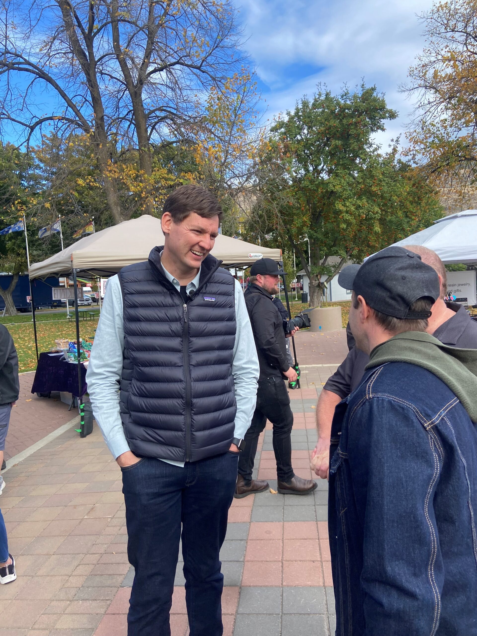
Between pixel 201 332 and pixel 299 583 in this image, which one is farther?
pixel 299 583

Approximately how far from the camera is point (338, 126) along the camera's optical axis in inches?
899

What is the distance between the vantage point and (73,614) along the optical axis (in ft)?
8.57

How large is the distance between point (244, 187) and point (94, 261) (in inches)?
343

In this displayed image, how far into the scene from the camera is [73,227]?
1881cm

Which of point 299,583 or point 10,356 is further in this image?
point 10,356

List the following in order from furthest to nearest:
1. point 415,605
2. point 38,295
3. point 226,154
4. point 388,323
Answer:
point 38,295, point 226,154, point 388,323, point 415,605

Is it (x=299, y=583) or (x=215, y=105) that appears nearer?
(x=299, y=583)

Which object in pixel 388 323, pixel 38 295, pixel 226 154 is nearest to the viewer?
pixel 388 323

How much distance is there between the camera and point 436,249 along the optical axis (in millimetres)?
6379

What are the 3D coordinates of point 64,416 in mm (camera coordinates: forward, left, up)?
(7273, 2708, -1529)

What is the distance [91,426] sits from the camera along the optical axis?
611cm

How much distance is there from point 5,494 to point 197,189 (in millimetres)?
3866

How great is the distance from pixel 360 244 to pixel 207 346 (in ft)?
85.0

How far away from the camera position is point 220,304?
2018mm

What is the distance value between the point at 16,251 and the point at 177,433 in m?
34.5

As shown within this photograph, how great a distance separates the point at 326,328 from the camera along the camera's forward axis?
54.2 ft

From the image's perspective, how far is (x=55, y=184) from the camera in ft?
47.1

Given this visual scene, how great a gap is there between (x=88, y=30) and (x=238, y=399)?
1604 centimetres

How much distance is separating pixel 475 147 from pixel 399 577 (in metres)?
17.0

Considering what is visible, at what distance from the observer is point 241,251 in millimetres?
7523

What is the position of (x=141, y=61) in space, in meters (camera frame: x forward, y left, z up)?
(14.02, 2.91, 7.70)

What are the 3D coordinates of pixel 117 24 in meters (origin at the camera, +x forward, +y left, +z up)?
(14.34, 3.72, 9.00)
